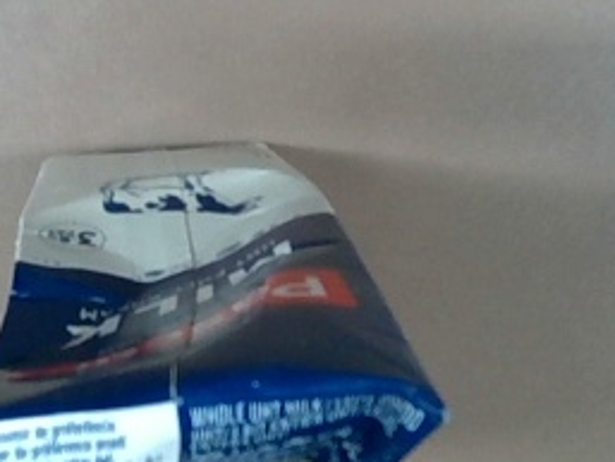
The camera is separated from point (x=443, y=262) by 311 mm.
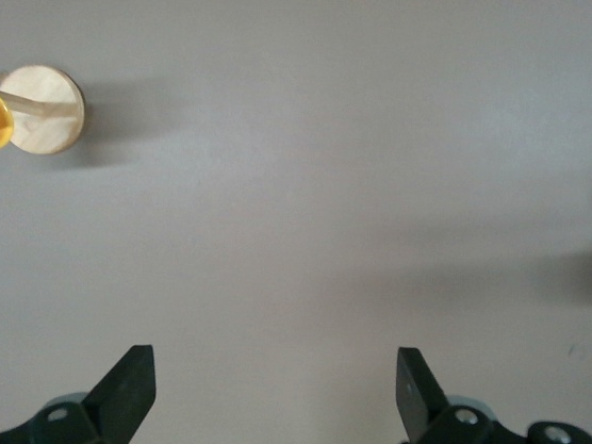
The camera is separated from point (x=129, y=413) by 133 mm.
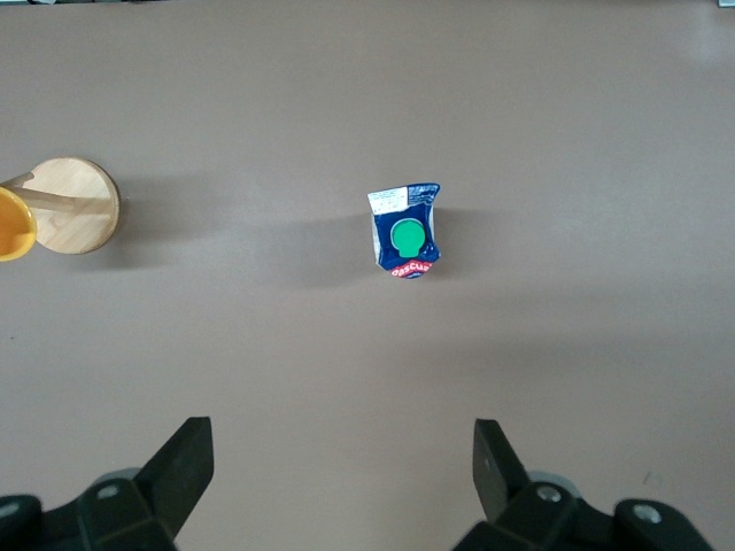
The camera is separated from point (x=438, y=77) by 595 mm.
